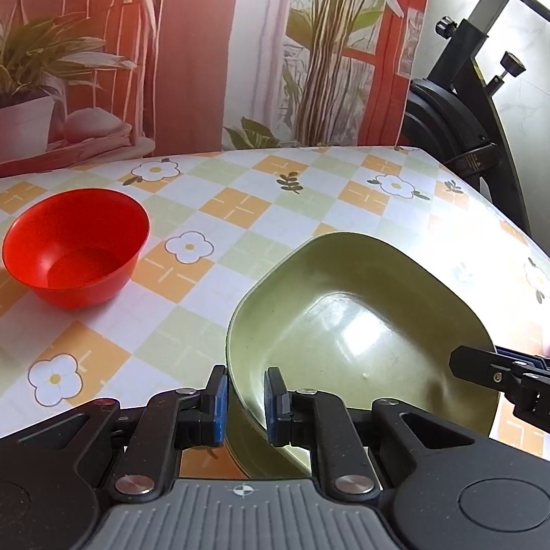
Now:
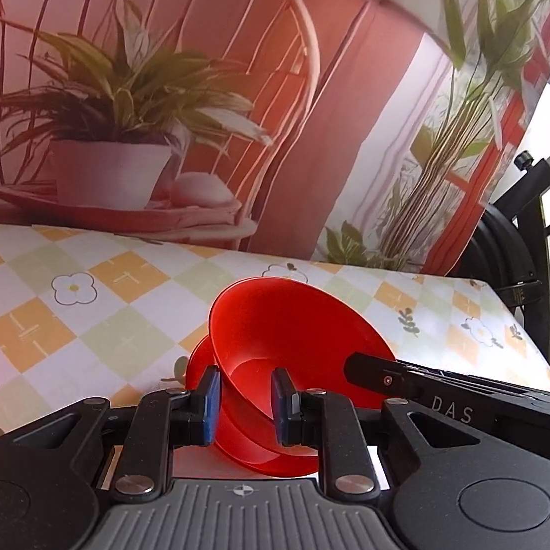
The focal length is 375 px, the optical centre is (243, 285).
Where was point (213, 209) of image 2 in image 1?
[107, 136]
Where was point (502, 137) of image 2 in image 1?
[398, 3]
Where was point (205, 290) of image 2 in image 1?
hidden
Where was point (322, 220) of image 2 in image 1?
[219, 122]
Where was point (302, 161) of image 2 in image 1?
[172, 73]
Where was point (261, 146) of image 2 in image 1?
[127, 71]
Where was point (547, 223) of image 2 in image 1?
[486, 82]
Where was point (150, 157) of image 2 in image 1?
[38, 109]
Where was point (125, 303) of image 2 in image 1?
[9, 214]
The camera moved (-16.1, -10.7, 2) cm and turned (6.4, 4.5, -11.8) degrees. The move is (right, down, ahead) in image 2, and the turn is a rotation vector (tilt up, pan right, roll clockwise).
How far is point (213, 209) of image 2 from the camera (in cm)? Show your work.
Match in image 1: (107, 136)
Lens distortion: too large to triangulate
Depth ~ 49.3 cm
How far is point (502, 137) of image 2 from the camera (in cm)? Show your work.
Match in image 1: (398, 3)
Lens distortion: too large to triangulate
Depth ~ 54.6 cm
